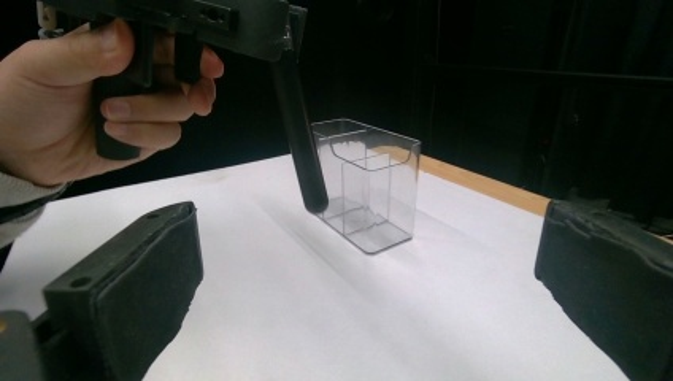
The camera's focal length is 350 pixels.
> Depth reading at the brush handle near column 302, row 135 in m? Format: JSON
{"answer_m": 0.16}
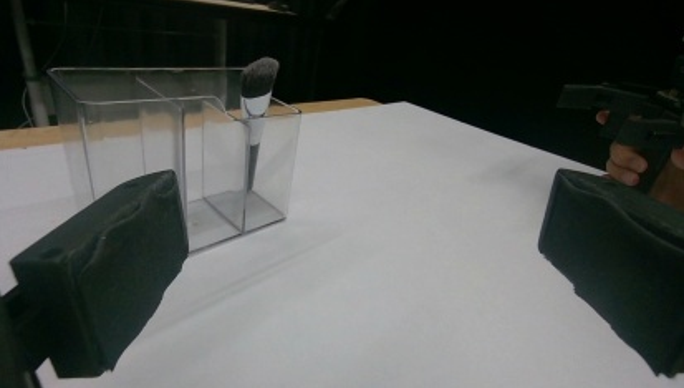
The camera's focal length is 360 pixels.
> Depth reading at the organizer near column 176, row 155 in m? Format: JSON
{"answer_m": 0.19}
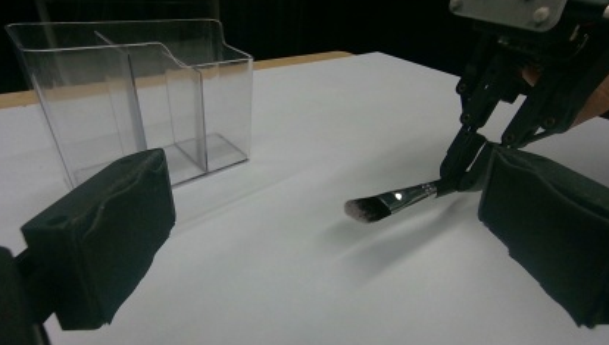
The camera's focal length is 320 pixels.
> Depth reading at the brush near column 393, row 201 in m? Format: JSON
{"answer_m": 0.19}
